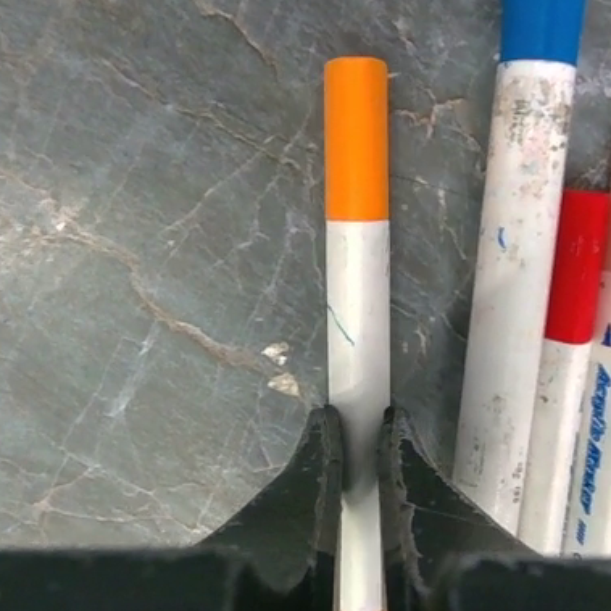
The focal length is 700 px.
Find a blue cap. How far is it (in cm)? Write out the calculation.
Position in the image: (548, 42)
Endpoints: (504, 8), (585, 9)
Span in the image = sqrt((585 - 504)^2 + (9 - 8)^2) = 81 px
Physical span ≈ 1.5 cm
Depth = focal length * physical span / span in the image = 700 * 1.5 / 81 = 13.0 cm
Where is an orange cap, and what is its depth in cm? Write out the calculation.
Position in the image: (353, 74)
Endpoints: (356, 57), (356, 220)
Span in the image = 220 - 57 = 163 px
Physical span ≈ 2.9 cm
Depth = focal length * physical span / span in the image = 700 * 2.9 / 163 = 12.5 cm
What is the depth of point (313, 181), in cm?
14.3
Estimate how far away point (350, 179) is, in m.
0.130
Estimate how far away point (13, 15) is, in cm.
13.3
